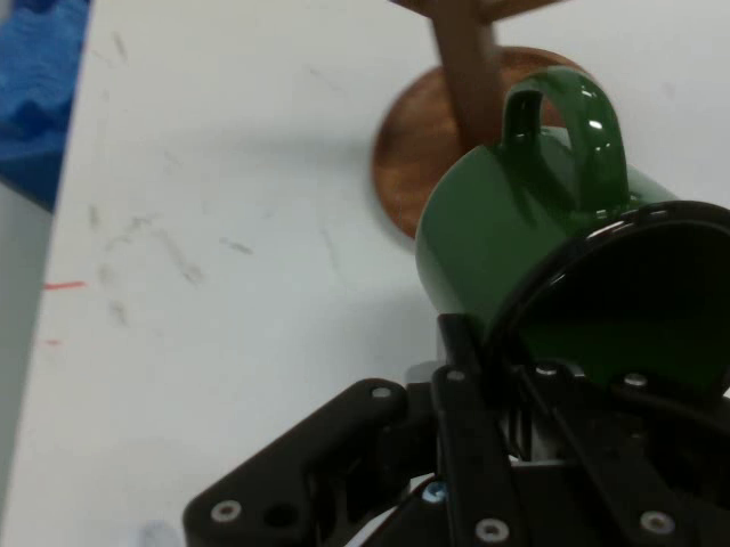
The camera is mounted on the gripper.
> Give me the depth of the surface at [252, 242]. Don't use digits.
forty-six centimetres
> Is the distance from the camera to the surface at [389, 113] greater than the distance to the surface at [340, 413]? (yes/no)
yes
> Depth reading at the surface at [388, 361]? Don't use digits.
forty centimetres
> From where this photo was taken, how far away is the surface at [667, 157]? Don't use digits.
forty-one centimetres
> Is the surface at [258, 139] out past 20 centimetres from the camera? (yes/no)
yes
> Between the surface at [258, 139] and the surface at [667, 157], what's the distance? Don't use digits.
twenty-seven centimetres
